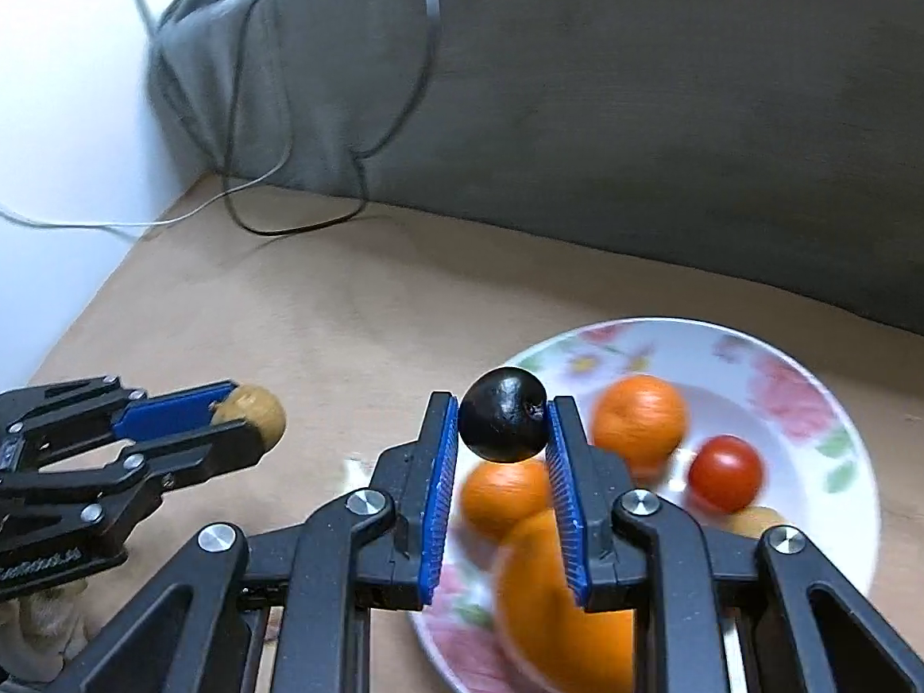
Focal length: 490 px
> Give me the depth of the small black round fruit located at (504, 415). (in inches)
4.4
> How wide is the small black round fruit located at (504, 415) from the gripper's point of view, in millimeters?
21
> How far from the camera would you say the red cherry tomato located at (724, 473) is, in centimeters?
15.7
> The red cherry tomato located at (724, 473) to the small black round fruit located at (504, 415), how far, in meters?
0.101
